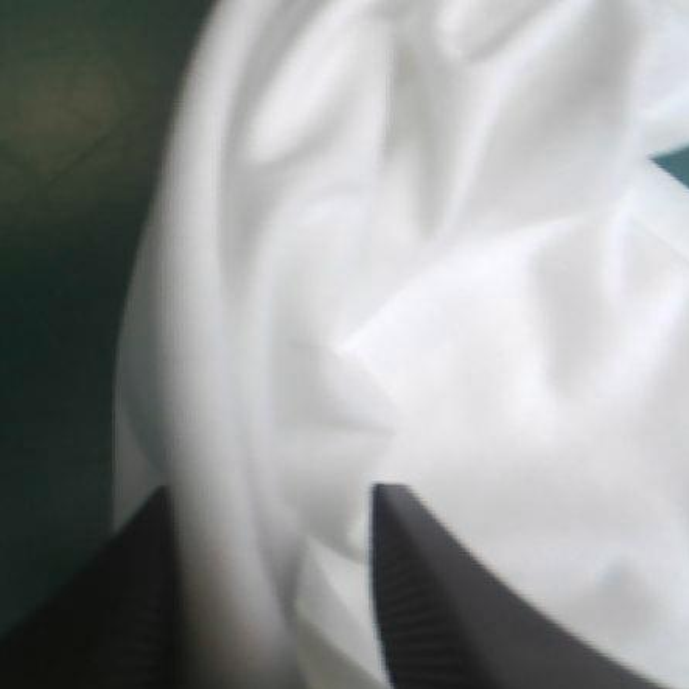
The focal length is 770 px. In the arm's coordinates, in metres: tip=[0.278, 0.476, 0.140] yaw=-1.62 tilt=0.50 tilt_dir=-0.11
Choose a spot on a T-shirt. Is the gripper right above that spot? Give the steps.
T-shirt: pixel (475, 311)
Going straight down, the gripper lands at: (270, 517)
Error right in the image ~ 0.049 m
Error up in the image ~ 0.046 m
Image right, in the arm's axes = (cos(yaw), sin(yaw)) = (cos(-1.62), sin(-1.62)) = (-0.049, -0.999)
Image up, in the arm's axes = (-sin(yaw), cos(yaw)) = (0.999, -0.049)
Move = error right * image right + error up * image up = 0.049 * (-0.049, -0.999) + 0.046 * (0.999, -0.049) = (0.044, -0.051) m
Target = tip + move = (0.278, 0.476) + (0.044, -0.051) = (0.322, 0.425) m
Length of the move = sqrt(0.044**2 + (-0.051)**2) = 0.067 m
Lined up (within 0.02 m)? 0.067 >= 0.02, so no
